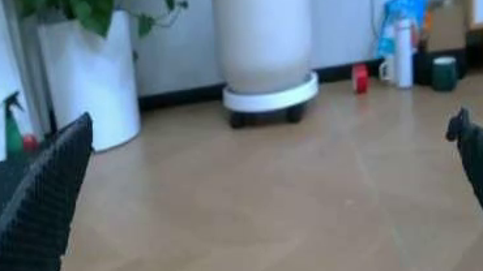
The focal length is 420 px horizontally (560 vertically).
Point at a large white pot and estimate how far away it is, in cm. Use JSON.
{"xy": [89, 68], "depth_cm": 169.5}
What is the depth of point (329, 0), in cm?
205.7
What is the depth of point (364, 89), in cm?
185.6
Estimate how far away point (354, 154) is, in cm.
132.1
